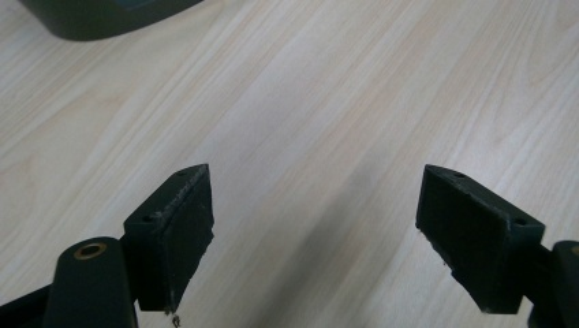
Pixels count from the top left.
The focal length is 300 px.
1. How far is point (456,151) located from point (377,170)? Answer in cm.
4.1 cm
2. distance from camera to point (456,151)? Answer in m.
0.146 m
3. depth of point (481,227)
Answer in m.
0.072 m
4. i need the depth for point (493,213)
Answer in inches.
2.7 in
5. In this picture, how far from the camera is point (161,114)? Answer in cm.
15.3 cm
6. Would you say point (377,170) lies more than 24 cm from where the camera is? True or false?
False
